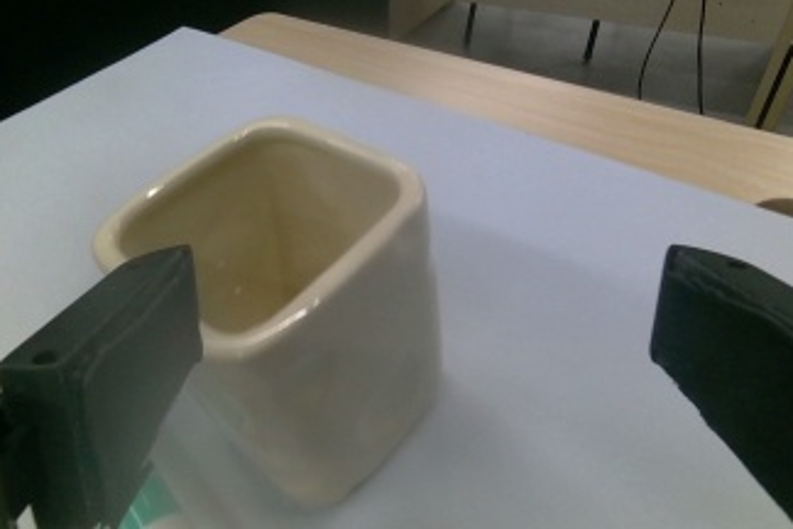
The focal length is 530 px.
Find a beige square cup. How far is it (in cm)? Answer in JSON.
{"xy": [294, 206], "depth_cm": 20.6}
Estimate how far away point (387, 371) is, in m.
0.165
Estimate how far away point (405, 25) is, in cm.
189.7
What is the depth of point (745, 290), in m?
0.076
